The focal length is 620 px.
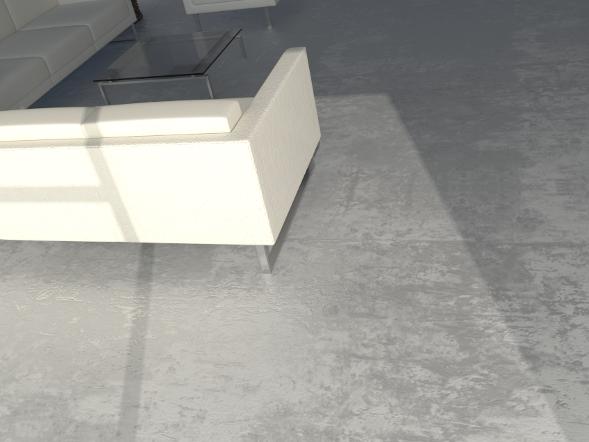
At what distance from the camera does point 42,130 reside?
7.48ft

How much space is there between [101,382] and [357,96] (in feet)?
6.96

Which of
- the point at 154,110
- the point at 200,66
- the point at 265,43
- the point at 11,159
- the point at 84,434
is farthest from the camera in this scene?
the point at 265,43

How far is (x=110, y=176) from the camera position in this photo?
224cm

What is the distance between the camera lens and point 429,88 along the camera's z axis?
3399 millimetres

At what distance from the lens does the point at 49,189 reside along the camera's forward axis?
2.36 meters

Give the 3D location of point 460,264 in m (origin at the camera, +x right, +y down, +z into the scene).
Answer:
(0.60, 0.16, 2.22)

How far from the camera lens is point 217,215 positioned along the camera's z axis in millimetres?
2229

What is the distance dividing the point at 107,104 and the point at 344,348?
273 cm

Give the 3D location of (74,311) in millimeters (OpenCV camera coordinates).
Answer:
(-851, 348, 2402)

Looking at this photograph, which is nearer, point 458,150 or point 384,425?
point 384,425

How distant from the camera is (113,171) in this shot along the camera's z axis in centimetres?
222

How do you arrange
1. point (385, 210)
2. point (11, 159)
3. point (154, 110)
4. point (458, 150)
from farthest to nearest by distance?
point (458, 150), point (385, 210), point (11, 159), point (154, 110)

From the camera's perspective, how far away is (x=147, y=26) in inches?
210

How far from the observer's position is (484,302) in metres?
2.05

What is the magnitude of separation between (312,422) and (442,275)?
724mm

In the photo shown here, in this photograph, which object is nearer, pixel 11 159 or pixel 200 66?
pixel 11 159

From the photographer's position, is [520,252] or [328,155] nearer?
[520,252]

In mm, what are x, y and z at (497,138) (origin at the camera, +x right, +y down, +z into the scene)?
(944, -384, 2855)

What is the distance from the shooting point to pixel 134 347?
85.9 inches

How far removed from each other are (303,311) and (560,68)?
2.14 meters

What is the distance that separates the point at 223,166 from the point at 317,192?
76cm

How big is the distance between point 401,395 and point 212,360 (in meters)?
0.64
